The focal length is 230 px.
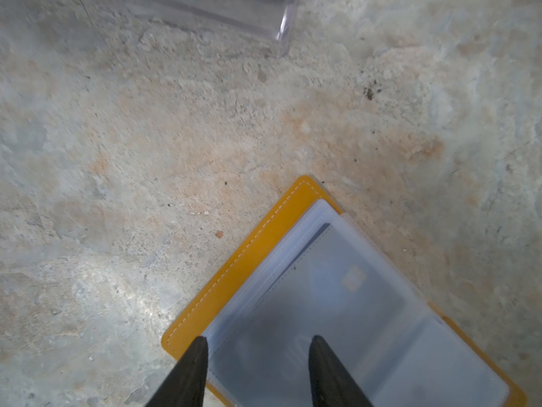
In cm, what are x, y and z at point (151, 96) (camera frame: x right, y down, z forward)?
(-6.3, -5.1, 11.8)

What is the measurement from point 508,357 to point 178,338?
178 mm

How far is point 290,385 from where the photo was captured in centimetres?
10.6

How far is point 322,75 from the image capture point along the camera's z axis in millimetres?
132

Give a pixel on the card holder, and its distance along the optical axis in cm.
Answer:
(250, 253), 11.3 cm

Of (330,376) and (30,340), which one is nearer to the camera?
(330,376)

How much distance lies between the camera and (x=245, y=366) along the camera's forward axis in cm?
10.4

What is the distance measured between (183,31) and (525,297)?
23.1 cm

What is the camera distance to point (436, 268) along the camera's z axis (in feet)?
0.425

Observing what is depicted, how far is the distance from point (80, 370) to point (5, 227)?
75 mm

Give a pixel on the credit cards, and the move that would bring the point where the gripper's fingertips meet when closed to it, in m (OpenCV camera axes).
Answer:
(352, 282), offset (0.048, -0.020, 0.024)

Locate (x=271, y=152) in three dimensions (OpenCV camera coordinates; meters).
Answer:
(-0.001, -0.024, 0.124)

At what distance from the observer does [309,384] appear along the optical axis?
0.107m

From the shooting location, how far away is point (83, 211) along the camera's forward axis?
107 mm

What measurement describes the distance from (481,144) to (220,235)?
0.505 ft

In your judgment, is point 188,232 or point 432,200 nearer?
point 188,232

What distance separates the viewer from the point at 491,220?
137 millimetres

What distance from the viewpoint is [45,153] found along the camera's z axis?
108 millimetres
